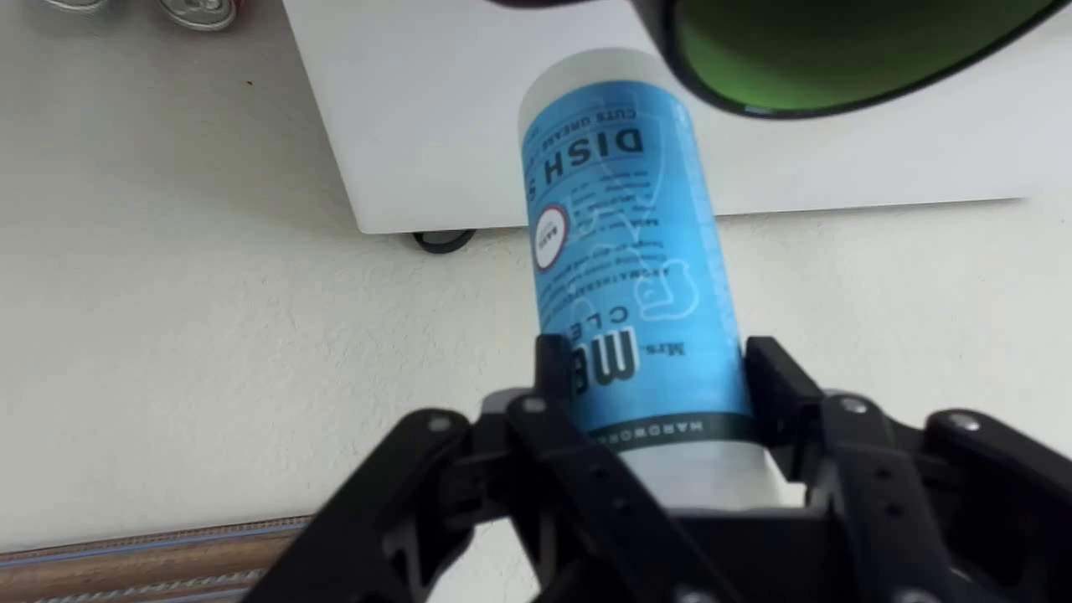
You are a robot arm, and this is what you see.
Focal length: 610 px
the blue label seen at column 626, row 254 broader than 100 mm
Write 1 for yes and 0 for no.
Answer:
0
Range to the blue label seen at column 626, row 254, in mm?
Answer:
160 mm
